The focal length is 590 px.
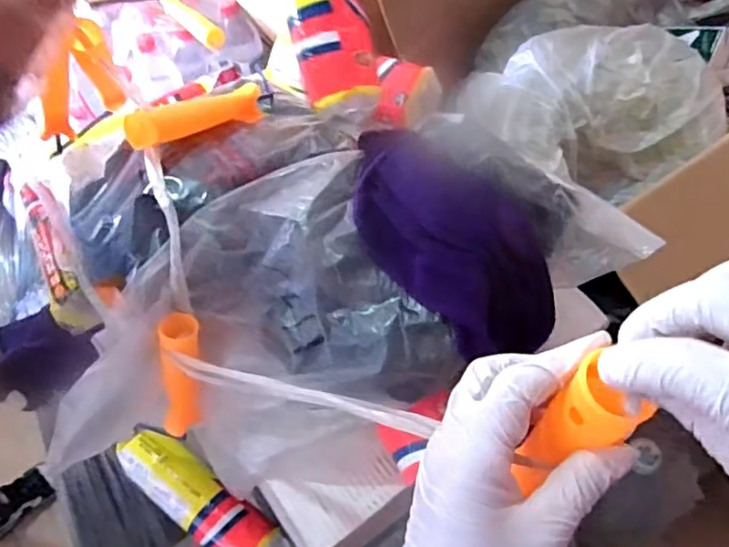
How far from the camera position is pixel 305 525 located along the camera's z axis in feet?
1.70

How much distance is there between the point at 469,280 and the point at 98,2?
2.947 ft

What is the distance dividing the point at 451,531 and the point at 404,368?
0.22m

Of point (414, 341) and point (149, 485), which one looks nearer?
point (414, 341)

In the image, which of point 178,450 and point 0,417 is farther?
point 0,417

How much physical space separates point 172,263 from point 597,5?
2.431ft

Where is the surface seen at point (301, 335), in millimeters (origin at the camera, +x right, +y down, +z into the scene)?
(-54, 54, 515)

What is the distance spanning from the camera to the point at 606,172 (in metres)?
0.86

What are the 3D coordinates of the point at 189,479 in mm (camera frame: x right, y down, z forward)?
(-205, 241, 706)

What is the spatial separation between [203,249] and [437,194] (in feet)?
0.71

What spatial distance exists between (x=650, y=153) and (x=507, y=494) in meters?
0.73

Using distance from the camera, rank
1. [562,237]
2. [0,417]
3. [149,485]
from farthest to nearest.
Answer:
[0,417]
[149,485]
[562,237]

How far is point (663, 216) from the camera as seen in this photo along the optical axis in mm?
797

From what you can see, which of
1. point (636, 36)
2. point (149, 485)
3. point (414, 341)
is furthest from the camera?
point (636, 36)

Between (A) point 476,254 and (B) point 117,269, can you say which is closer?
(A) point 476,254

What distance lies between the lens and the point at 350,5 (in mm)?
501

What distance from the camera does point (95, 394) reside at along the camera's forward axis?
0.53 metres

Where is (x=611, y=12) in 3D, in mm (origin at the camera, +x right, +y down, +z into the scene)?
(381, -402, 901)

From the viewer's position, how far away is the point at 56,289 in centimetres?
63.7

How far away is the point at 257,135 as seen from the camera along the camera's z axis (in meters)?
0.60

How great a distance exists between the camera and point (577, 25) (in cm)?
86.6

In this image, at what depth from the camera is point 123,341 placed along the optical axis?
1.728 ft

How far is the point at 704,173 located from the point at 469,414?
682 millimetres
